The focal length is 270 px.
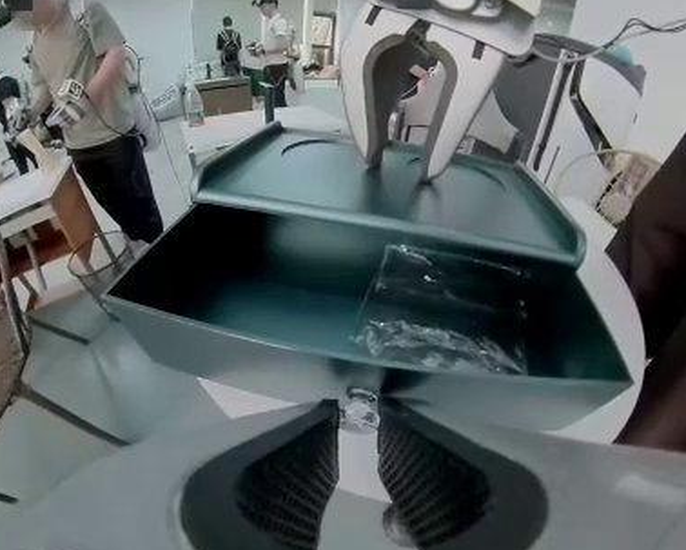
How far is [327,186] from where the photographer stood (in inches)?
7.02

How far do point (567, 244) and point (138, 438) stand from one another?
1013 millimetres

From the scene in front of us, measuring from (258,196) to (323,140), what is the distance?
0.124 m

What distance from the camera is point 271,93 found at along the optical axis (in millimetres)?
1025

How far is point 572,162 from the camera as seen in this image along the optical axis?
954 millimetres

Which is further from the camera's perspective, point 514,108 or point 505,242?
point 514,108

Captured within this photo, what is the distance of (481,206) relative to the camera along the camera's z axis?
172 mm

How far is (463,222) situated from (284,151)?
0.524 feet

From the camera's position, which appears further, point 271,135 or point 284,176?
point 271,135

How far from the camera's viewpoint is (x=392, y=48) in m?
0.153

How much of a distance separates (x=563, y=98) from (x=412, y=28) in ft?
4.280

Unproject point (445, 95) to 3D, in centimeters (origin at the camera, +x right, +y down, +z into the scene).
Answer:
(6.6, -11.8, 15.2)

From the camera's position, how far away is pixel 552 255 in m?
0.137

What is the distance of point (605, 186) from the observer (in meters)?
1.013

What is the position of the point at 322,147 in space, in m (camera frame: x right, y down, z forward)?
(-0.020, -0.114, 0.232)

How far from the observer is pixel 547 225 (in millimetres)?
160

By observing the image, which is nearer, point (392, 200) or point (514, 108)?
point (392, 200)

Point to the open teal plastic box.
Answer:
(262, 334)
